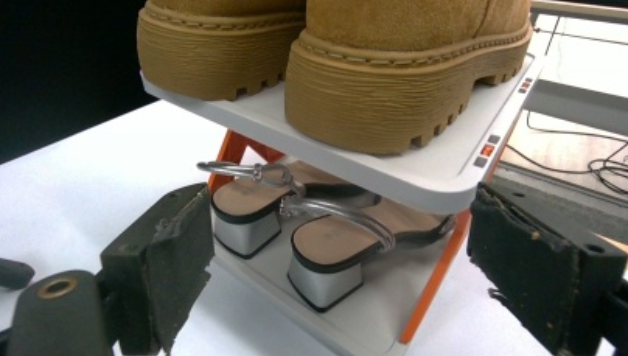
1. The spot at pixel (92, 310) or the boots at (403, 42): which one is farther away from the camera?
boots at (403, 42)
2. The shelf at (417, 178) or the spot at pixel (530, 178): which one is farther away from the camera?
spot at pixel (530, 178)
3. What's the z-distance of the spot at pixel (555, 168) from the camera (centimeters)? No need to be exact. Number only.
159
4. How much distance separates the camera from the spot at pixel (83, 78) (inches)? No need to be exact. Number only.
40
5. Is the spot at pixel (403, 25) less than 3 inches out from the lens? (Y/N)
N
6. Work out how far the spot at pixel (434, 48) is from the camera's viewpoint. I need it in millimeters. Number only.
152
